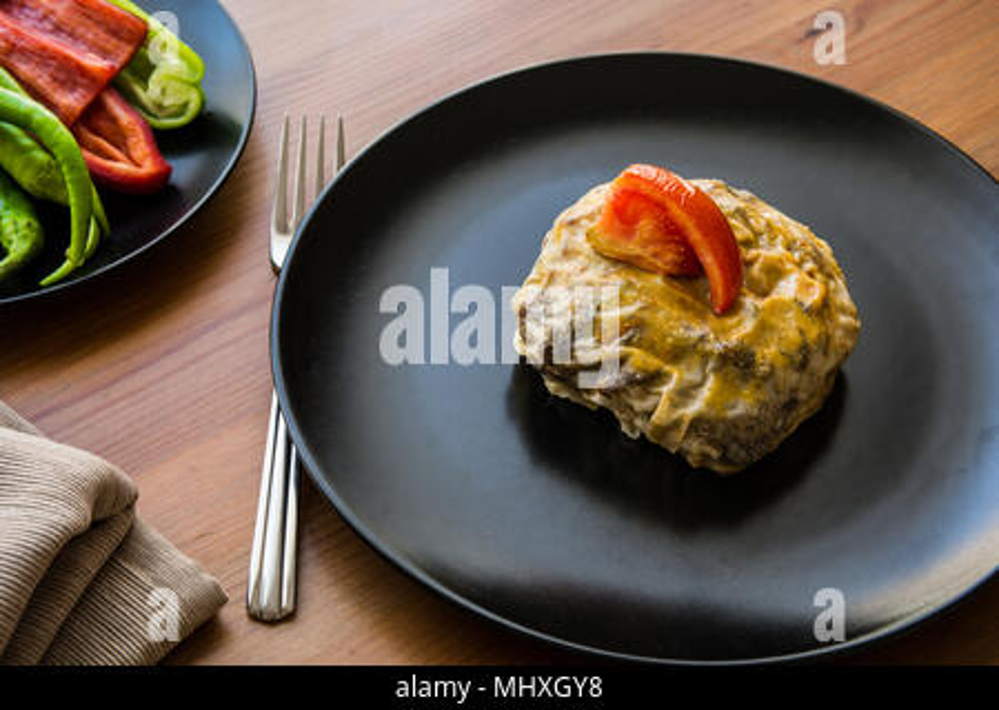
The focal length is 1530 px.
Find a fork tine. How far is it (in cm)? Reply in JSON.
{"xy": [283, 183], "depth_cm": 53.3}
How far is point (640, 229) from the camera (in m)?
0.46
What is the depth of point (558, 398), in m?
0.48
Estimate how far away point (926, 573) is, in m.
0.44
